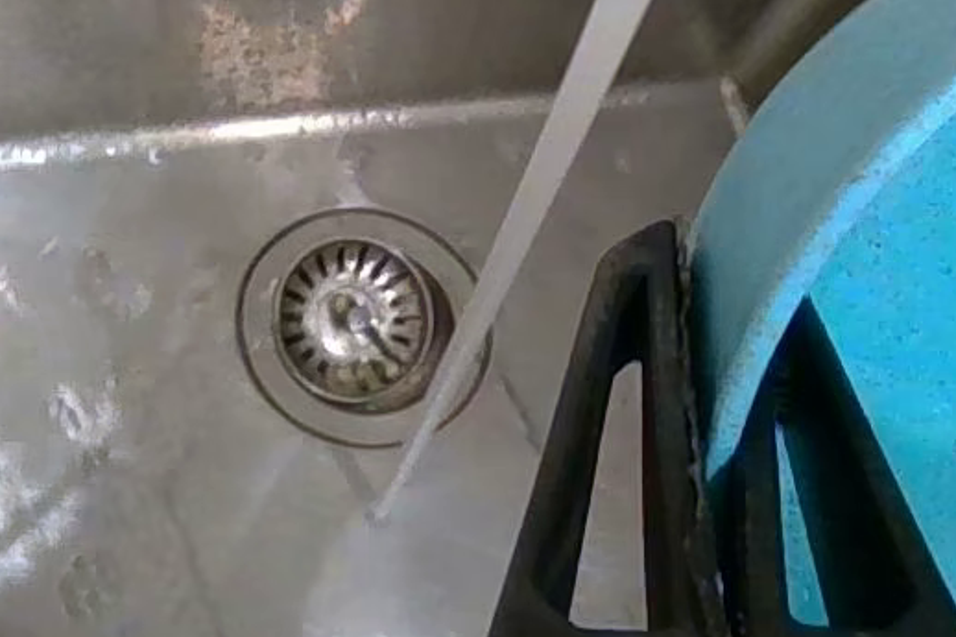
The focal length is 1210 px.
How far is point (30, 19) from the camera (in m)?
0.451
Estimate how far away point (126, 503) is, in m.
0.504
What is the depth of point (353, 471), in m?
0.540
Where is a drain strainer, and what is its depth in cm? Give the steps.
Pixel: (351, 290)
Opposite edges: (301, 424), (386, 212)
Apparent size = √((386 - 301)² + (424 - 212)²) = 228 px
True size ≈ 11.1 cm
Distance from the camera = focal length × true size / apparent size = 1210 × 11.1 / 228 = 58.9 cm
